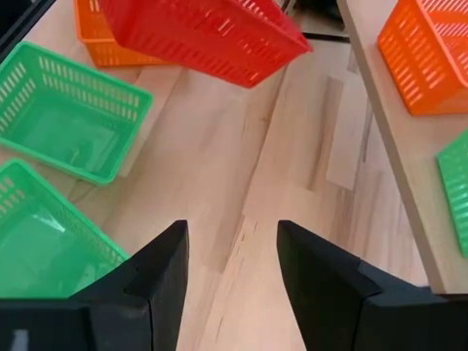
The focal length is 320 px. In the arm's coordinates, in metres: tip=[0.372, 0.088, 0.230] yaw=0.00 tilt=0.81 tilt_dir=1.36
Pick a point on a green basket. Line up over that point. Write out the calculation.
Green basket: at (50, 107)
Going straight down, the gripper lands at: (169, 289)
Error right in the image: about -0.151 m
Error up in the image: about 0.196 m
Image right, in the arm's axes = (cos(yaw), sin(yaw)) = (cos(0.00), sin(0.00)) = (1.000, 0.000)
Image up, in the arm's axes = (-sin(yaw), cos(yaw)) = (0.000, 1.000)
Move = error right * image right + error up * image up = -0.151 * (1.000, 0.000) + 0.196 * (0.000, 1.000) = (-0.151, 0.196) m
Target = tip + move = (0.372, 0.088) + (-0.151, 0.196) = (0.221, 0.284) m
Length of the move = sqrt((-0.151)^2 + 0.196^2) = 0.247 m
Lined up before moving (within 0.02 m)? 0.247 >= 0.02, so no
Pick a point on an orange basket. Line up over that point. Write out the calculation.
Orange basket: at (436, 73)
Going straight down, the gripper lands at: (169, 289)
Error right in the image: about 0.182 m
Error up in the image: about 0.149 m
Image right, in the arm's axes = (cos(yaw), sin(yaw)) = (cos(0.00), sin(0.00)) = (1.000, 0.000)
Image up, in the arm's axes = (-sin(yaw), cos(yaw)) = (0.000, 1.000)
Move = error right * image right + error up * image up = 0.182 * (1.000, 0.000) + 0.149 * (0.000, 1.000) = (0.182, 0.149) m
Target = tip + move = (0.372, 0.088) + (0.182, 0.149) = (0.554, 0.237) m
Length of the move = sqrt(0.182^2 + 0.149^2) = 0.235 m
Lined up before moving (within 0.02 m)? 0.235 >= 0.02, so no
